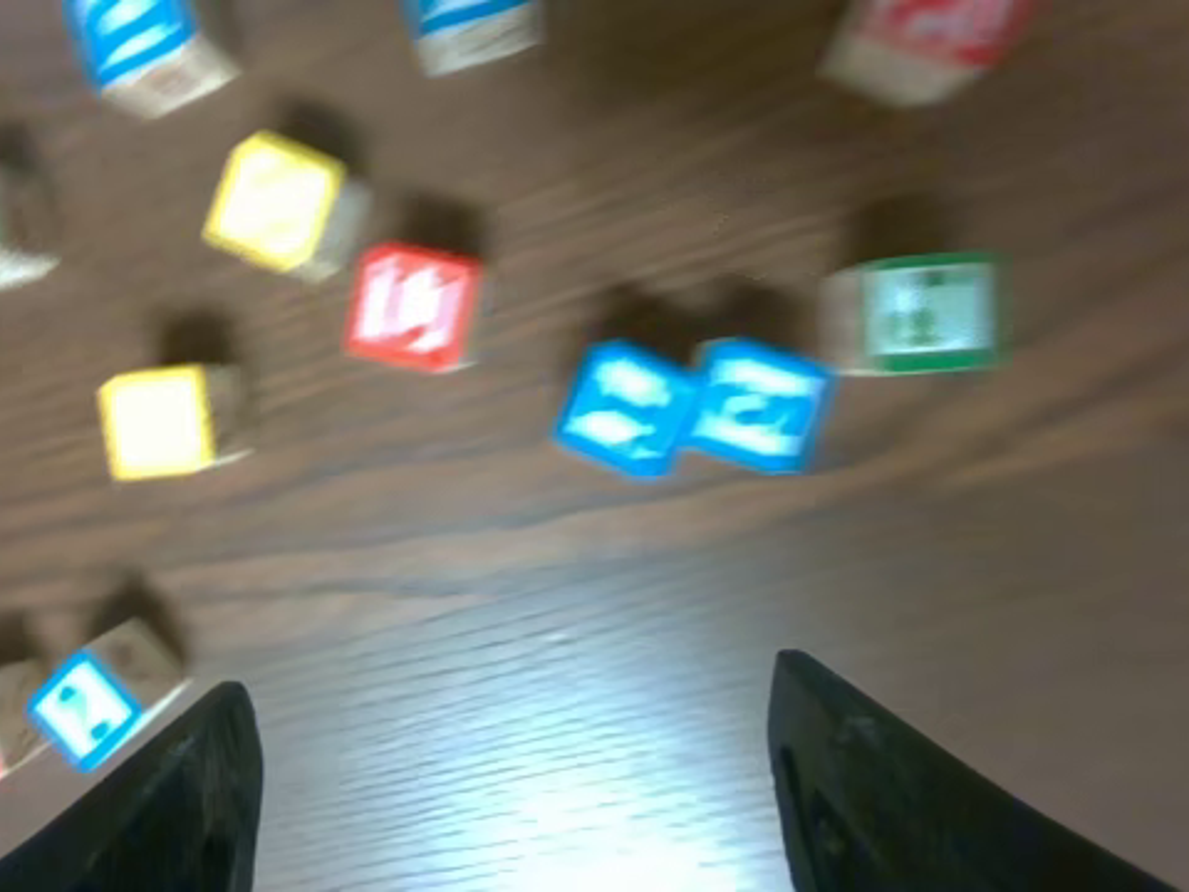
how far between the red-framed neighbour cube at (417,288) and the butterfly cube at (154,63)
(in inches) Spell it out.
Four inches
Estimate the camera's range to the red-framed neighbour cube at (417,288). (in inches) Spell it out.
Nine inches
